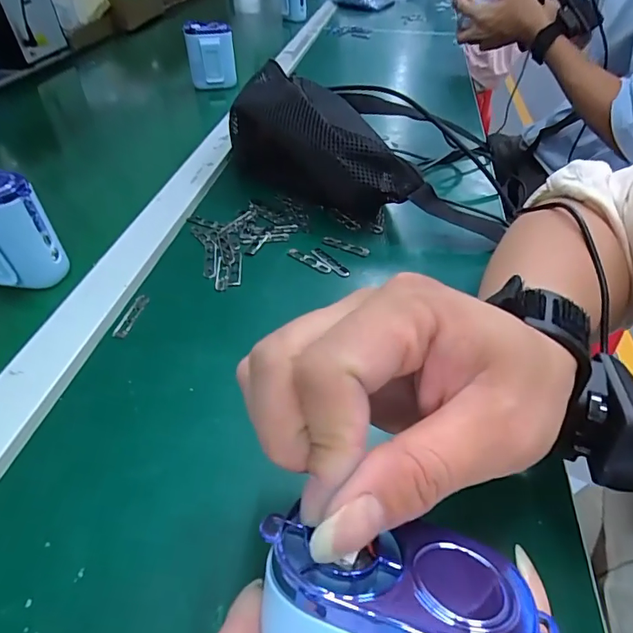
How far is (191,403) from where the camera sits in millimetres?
264

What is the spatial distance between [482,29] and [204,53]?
43.8 cm

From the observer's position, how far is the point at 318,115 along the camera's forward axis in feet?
1.289

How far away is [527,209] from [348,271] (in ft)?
0.456

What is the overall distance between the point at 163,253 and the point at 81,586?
9.88 inches

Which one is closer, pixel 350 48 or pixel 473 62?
pixel 350 48

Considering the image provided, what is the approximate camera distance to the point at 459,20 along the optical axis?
0.716 metres

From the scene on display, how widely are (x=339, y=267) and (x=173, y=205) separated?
187mm

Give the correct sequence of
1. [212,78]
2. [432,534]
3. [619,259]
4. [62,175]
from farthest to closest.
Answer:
[62,175] → [212,78] → [619,259] → [432,534]

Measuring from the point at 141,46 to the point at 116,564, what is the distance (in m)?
1.160

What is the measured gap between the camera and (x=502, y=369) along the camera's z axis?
0.423 feet

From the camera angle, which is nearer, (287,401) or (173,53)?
(287,401)

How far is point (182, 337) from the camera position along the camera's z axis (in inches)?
12.14

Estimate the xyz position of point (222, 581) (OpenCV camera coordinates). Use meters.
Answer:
(-0.042, 0.119, 0.196)

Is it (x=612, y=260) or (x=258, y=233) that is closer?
(x=612, y=260)

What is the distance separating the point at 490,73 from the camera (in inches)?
64.27

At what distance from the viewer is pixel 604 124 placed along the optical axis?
2.417ft

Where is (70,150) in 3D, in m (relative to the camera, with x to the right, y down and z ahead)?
(-0.472, -0.319, 0.837)

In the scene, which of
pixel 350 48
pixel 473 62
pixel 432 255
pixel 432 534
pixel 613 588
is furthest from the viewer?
pixel 473 62

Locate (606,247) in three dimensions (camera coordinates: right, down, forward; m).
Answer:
(0.174, -0.041, 0.262)

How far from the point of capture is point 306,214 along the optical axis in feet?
1.368

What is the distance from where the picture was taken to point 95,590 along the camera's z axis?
19.4 cm

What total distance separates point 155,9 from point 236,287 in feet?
3.826
